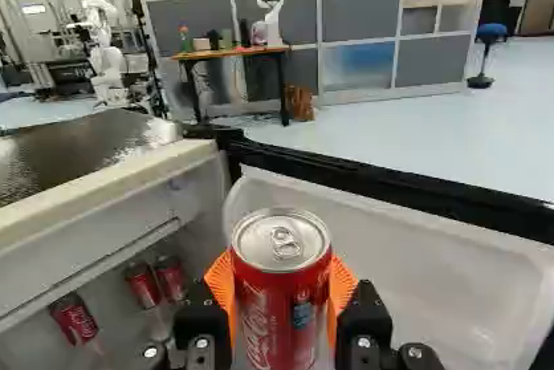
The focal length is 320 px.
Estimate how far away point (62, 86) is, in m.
5.01
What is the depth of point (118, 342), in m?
0.71
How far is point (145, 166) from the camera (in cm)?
40.9
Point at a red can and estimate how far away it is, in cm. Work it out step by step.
Location: (138, 275)
Edge pixels: (134, 266), (154, 306)
Apparent size = sqrt((154 - 134)**2 + (306 - 266)**2) = 45 px
True size ~ 10.5 cm
Depth = focal length * true size / apparent size = 320 * 10.5 / 45 = 74.7 cm
